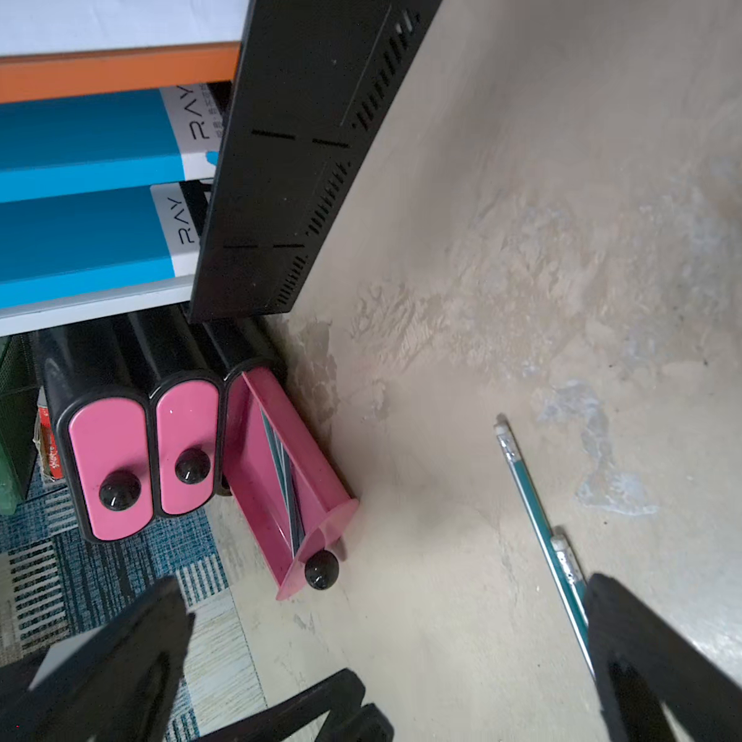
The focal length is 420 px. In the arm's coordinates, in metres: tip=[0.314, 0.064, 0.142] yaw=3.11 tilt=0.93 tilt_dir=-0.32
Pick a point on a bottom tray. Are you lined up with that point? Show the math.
Bottom tray: pixel (306, 443)
Spot straight below the gripper: (632, 453)
Error right in the picture ≈ -0.244 m
Error up in the picture ≈ -0.072 m (measured in the arm's xy plane; from this camera angle, the point appears above the landing spot)
Picture right, in the arm's axes = (cos(yaw), sin(yaw)) = (cos(3.11), sin(3.11)) = (-1.000, 0.032)
Picture up, in the arm's axes = (-sin(yaw), cos(yaw)) = (-0.032, -1.000)
Move = error right × picture right + error up × picture up = -0.244 × (-1.000, 0.032) + (-0.072) × (-0.032, -1.000) = (0.246, 0.064) m
Goal = tip + move = (0.314, 0.064) + (0.246, 0.064) = (0.560, 0.128) m
Length of the move = √(0.246² + 0.064²) = 0.254 m
Lined up (within 0.02 m)? 0.254 ≥ 0.02, so no
